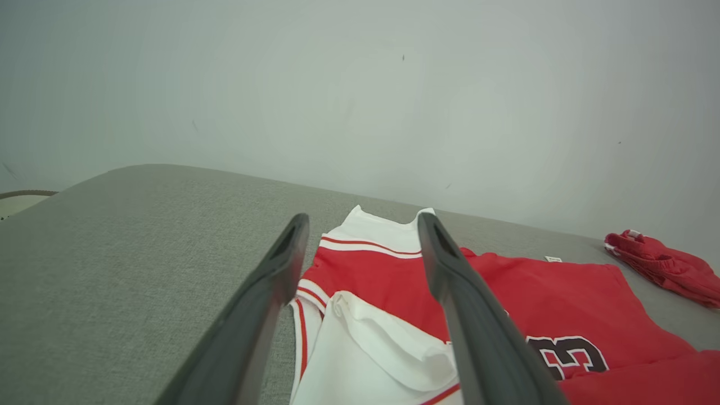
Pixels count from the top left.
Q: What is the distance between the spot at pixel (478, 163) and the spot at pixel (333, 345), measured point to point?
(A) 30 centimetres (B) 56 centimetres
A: B
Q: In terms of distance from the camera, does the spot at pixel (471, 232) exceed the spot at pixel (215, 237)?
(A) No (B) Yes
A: B
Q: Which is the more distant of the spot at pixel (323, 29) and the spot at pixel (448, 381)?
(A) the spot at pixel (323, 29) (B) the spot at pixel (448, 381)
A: A
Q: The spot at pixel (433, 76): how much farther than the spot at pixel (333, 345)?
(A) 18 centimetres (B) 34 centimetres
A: B
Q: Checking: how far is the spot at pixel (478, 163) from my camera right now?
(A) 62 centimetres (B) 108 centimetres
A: A
